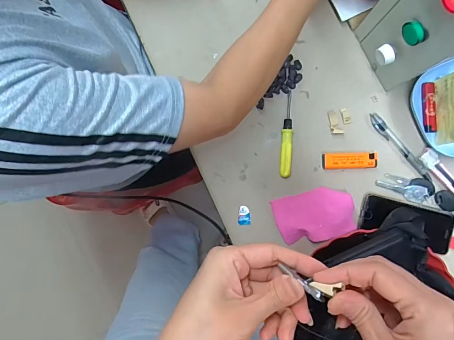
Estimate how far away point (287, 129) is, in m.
0.516
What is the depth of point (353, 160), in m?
0.509
